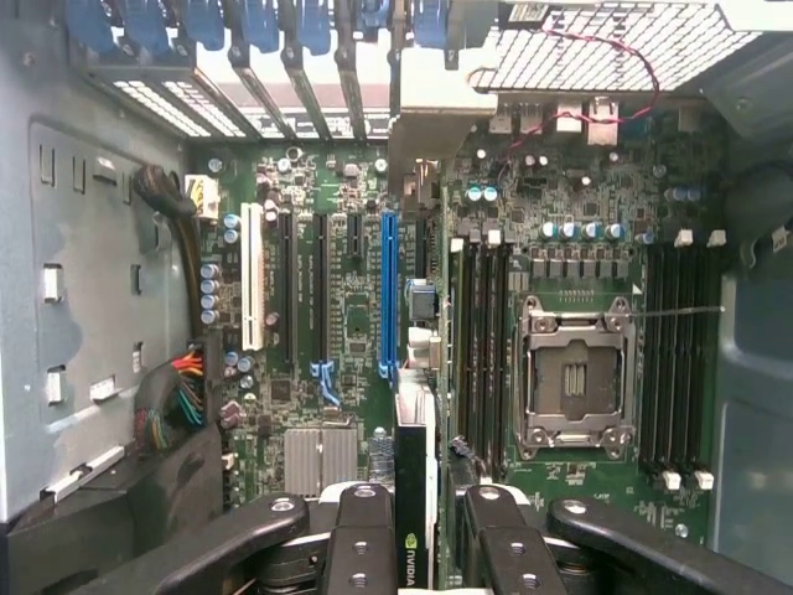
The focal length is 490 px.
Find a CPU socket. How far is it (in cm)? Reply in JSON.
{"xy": [574, 356], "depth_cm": 30.1}
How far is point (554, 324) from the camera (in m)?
0.298
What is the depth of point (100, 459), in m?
0.205
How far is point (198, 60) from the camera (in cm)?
18.5
